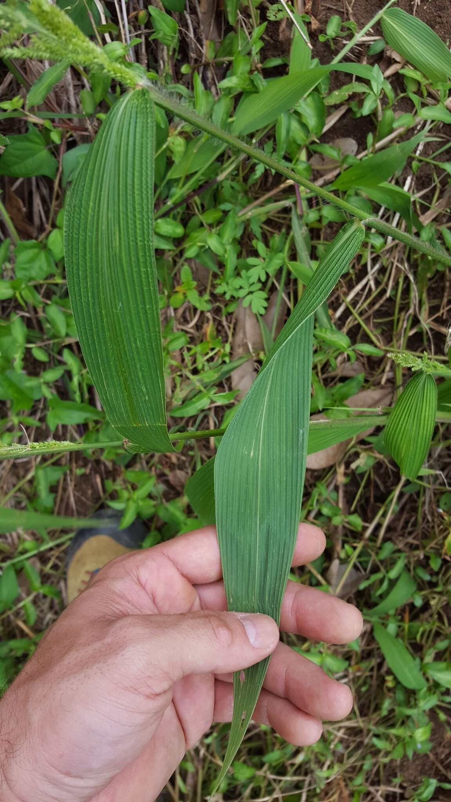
> For this image, is the surface at (448, 573) less than 30 centimeters away from the camera?
A: No
B: Yes
A
> Tell me: the surface at (230, 168) or the shoe at (98, 549), which is nearer the camera?
A: the shoe at (98, 549)
B: the surface at (230, 168)
B
> how far between the dead leaf on ground at (245, 346) and the shoe at (98, 549)
A: 26.0 centimeters
B: 11.7 centimeters
C: 7.8 centimeters
D: 17.4 centimeters
A
> Could you check which is nearer to the camera, the surface at (410, 264) or the surface at (86, 249)?
A: the surface at (86, 249)
B: the surface at (410, 264)
A
> Give me the range from the camera to the dead leaf on ground at (245, 346).
A: 61.6 centimeters
B: 105.1 centimeters
A
> Say how far the surface at (230, 168) is from the surface at (448, 573).
A: 143.8 centimeters
B: 77.5 centimeters
C: 22.5 centimeters
D: 41.8 centimeters
D
